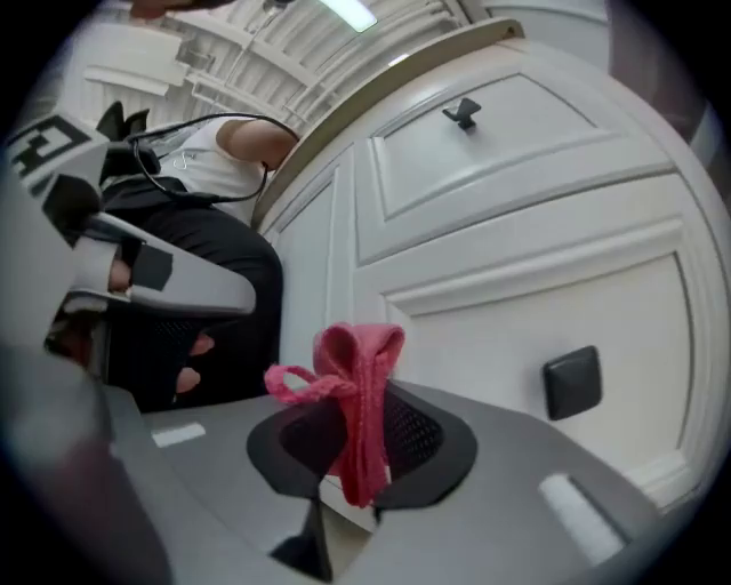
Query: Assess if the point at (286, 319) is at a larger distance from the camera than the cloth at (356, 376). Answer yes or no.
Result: Yes
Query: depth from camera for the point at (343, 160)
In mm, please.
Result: 225
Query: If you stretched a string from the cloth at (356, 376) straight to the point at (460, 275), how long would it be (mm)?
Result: 89
